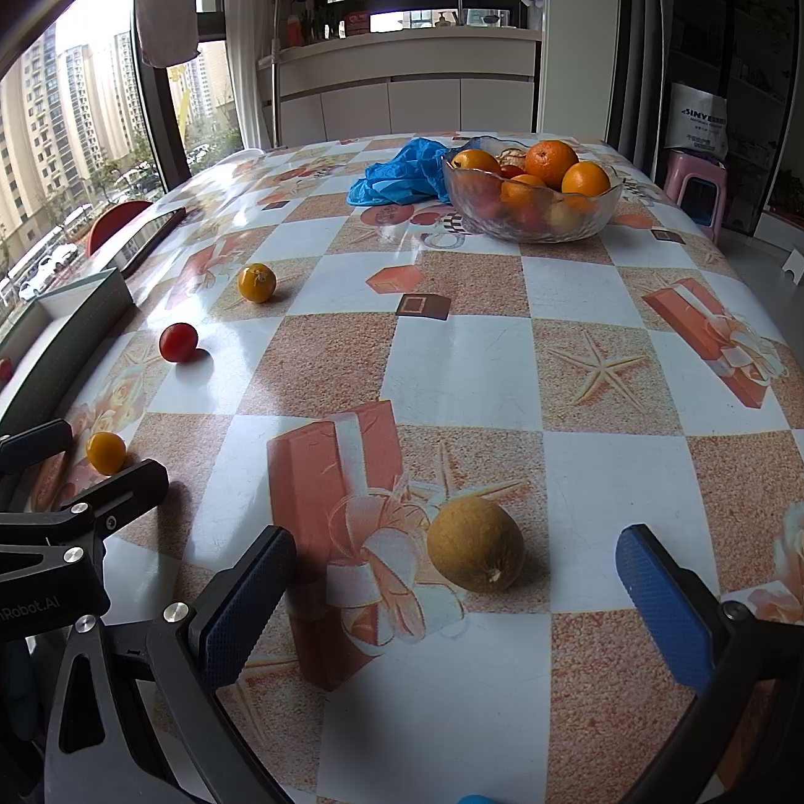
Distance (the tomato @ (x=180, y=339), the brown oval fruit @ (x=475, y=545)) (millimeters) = 181
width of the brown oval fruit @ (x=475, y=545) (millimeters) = 27
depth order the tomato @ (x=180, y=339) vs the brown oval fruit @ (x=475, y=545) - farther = tomato
